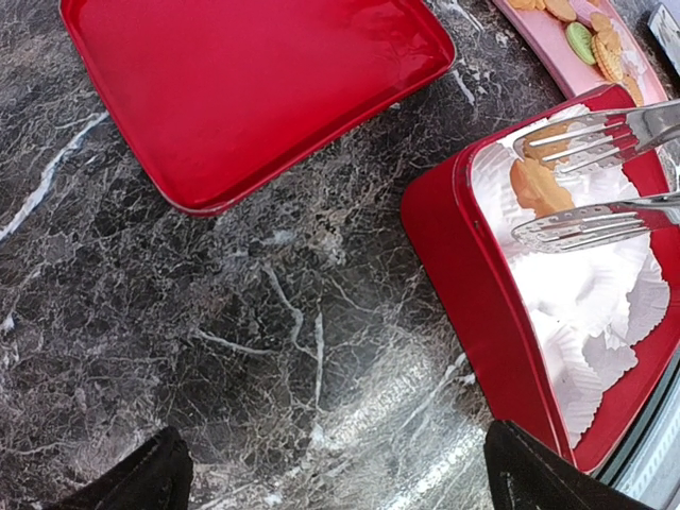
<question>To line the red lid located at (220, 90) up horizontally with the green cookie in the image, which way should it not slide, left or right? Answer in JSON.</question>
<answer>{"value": "left"}</answer>
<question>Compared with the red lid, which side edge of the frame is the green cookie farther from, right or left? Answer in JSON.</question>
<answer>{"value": "left"}</answer>
